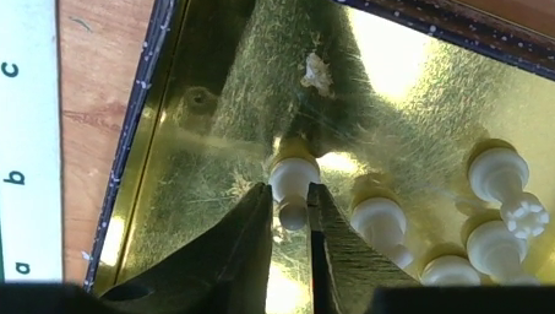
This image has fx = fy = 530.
### Given 10 inches, is the spot at pixel (18, 10) nearer the camera than that?
Options: No | Yes
Yes

### How far into the scene is the spot at pixel (141, 191), counting from the camera?
Options: 3.5 inches | 1.0 inches | 6.8 inches | 1.9 inches
6.8 inches

### How far is the spot at pixel (164, 79) from the spot at pixel (134, 176)?
Options: 13.3 inches | 6.3 inches | 1.4 inches | 2.9 inches
1.4 inches

### Estimate how far from the lens the spot at pixel (485, 180) is.
Options: 3.4 inches | 1.1 inches | 1.9 inches | 6.1 inches
6.1 inches

